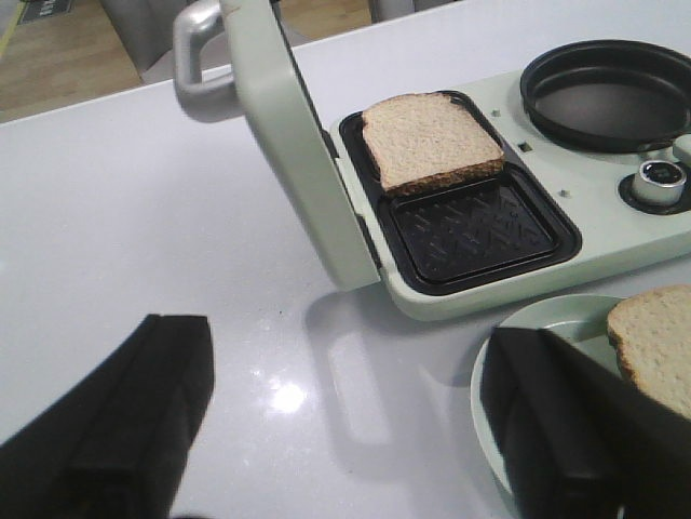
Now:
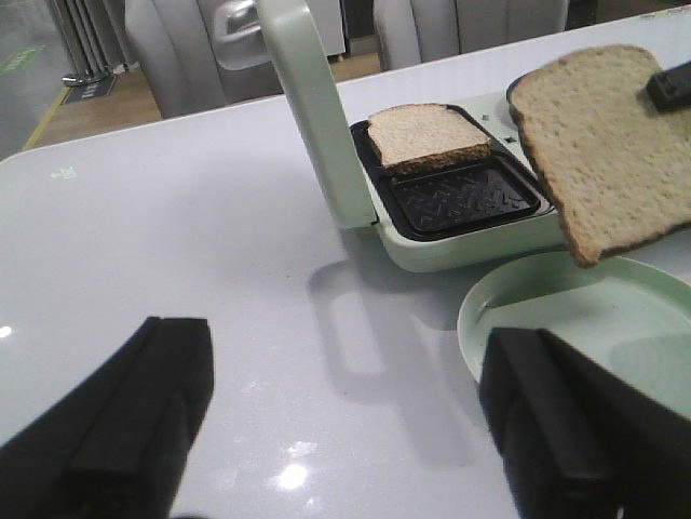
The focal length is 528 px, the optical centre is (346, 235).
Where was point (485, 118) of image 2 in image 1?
[495, 114]
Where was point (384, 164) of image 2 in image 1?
[384, 186]
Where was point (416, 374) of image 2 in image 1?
[426, 445]
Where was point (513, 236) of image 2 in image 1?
[531, 282]
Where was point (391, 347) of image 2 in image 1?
[398, 409]
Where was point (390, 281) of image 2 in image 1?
[393, 319]
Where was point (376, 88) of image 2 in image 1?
[366, 46]
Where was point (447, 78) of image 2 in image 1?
[446, 33]
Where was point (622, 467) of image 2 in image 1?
on the gripper
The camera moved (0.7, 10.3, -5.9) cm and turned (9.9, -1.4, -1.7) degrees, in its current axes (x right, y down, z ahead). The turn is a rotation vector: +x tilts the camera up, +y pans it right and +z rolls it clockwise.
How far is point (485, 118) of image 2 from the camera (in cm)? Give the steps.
In image 1: (495, 114)
Lens distortion: small
Corrected for the turn = (495, 114) rotated by (-9.9, 1.4, 1.7) degrees = (508, 211)
Shift in y = 211 − 118 = 93 px
Pixels from centre = 211 − 235 = -24 px
Depth = (focal length × move down − pixels from centre × move ahead) / shift = (528 × 10.3 − (-24) × (-5.9)) / 93 = (5438.4 − 141.6) / 93 = 5296.8 / 93 = 57.0 cm
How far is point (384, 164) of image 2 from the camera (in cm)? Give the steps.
In image 1: (384, 186)
Lens distortion: small
Corrected for the turn = (384, 186) rotated by (-9.9, 1.4, 1.7) degrees = (397, 279)
Shift in y = 279 − 164 = 115 px
Pixels from centre = 279 − 235 = 44 px
Depth = (focal length × move down − pixels from centre × move ahead) / shift = (528 × 10.3 − 44 × (-5.9)) / 115 = (5438.4 − (-259.6)) / 115 = 5698 / 115 = 49.5 cm
